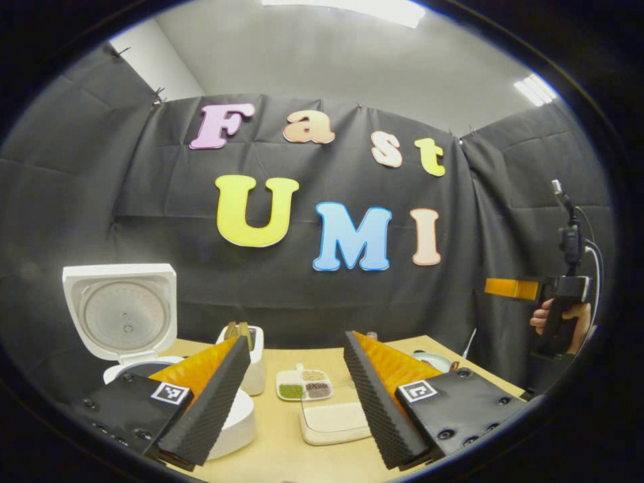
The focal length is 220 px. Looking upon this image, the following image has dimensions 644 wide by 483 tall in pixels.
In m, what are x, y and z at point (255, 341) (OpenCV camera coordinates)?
(-0.202, 0.360, 0.586)

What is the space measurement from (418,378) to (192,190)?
1.045 metres

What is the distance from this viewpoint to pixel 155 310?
0.360 m

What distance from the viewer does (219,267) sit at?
856 millimetres

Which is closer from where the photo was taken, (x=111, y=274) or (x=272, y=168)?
(x=111, y=274)

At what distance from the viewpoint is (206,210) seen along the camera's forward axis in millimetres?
844

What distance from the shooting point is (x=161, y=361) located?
1.159 feet

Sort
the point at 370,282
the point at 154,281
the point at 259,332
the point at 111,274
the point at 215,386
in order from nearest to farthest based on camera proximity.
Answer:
the point at 215,386 → the point at 111,274 → the point at 154,281 → the point at 259,332 → the point at 370,282

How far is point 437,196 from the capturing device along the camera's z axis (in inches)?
43.82

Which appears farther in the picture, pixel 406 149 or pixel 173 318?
pixel 406 149

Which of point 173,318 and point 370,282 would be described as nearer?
point 173,318

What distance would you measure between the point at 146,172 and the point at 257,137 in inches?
24.14

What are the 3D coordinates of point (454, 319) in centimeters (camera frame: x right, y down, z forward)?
(86.9, 55.0, 109.8)

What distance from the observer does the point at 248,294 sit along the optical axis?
0.888 m

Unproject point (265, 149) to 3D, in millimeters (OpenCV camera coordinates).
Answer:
(-264, -517, 933)

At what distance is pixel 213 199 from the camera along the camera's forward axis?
2.807 ft

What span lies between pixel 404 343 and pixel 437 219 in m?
0.786

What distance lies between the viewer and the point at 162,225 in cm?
77.4

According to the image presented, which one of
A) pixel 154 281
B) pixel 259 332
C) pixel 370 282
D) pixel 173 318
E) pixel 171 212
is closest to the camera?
pixel 154 281

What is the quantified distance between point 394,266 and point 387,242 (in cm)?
14.4

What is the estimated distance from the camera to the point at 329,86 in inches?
76.64

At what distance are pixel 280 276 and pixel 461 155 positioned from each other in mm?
1439

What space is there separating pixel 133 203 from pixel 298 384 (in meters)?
1.138
